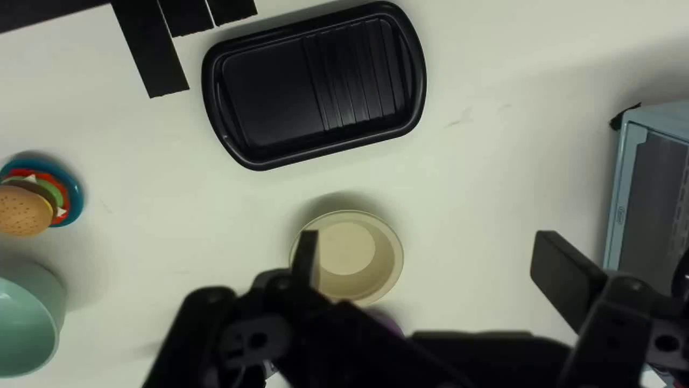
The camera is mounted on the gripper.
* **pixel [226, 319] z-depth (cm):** 10
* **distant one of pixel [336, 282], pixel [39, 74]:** pixel [336, 282]
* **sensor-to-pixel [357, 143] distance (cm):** 50
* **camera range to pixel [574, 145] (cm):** 54
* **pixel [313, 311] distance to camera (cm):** 10
